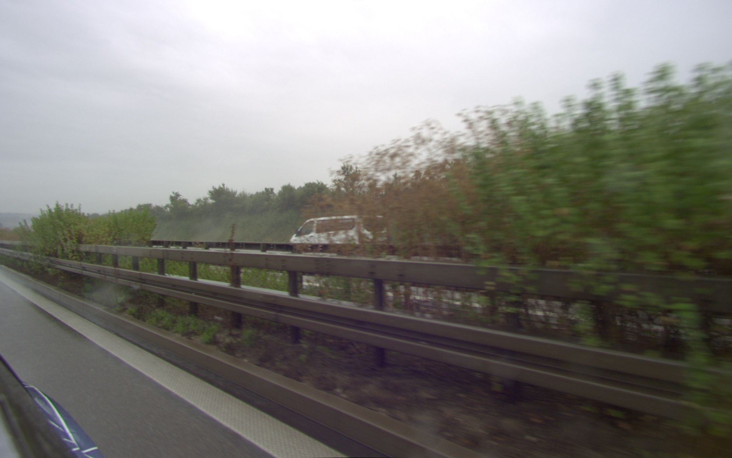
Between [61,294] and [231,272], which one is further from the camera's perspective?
[61,294]

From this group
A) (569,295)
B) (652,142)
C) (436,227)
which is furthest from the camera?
(436,227)

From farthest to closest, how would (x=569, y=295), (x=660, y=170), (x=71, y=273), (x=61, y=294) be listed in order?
(x=71, y=273)
(x=61, y=294)
(x=569, y=295)
(x=660, y=170)

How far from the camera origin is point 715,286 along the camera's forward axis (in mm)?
1884

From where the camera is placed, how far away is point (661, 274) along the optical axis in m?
2.02

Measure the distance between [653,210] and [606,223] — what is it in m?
0.27

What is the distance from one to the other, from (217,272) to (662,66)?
8220 mm

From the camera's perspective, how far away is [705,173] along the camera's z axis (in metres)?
1.80

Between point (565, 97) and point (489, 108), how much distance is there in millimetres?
557

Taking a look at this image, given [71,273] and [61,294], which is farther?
[71,273]

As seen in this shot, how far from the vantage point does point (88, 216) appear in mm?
12187

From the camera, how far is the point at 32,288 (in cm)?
1088

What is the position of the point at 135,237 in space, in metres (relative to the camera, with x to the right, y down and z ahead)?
(-7.59, 0.33, 12.83)

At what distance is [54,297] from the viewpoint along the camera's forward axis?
8987 millimetres

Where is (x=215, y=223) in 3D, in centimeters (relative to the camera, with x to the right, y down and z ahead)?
(-2078, -62, 5475)

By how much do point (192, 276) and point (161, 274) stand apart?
0.69m

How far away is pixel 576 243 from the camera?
2.51 metres

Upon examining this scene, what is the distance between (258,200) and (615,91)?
50.3m

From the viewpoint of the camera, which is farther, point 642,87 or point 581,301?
point 581,301

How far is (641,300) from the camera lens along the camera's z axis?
76.3 inches

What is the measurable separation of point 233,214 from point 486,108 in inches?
2170

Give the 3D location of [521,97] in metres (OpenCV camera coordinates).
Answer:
(1.13, -0.89, 2.67)

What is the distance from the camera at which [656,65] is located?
81.9 inches
